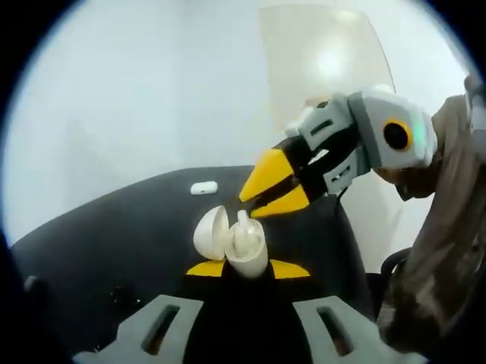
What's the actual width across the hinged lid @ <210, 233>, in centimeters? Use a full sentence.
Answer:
The width of the hinged lid @ <210, 233> is 2.2 centimeters.
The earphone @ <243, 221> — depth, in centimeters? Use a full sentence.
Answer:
From where the picture was taken, the earphone @ <243, 221> is about 10.9 centimeters away.
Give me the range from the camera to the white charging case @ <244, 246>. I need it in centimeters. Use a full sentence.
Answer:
From where the picture was taken, the white charging case @ <244, 246> is about 9.8 centimeters away.
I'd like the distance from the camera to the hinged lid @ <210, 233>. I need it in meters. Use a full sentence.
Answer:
Measured from the camera, the hinged lid @ <210, 233> is 0.096 meters away.
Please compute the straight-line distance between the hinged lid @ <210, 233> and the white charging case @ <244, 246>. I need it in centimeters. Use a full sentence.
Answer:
Measured point to point, the hinged lid @ <210, 233> and the white charging case @ <244, 246> are 2.3 centimeters apart.
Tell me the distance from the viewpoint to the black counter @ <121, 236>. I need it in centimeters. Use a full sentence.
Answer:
The distance between the lens and the black counter @ <121, 236> is 16.9 centimeters.
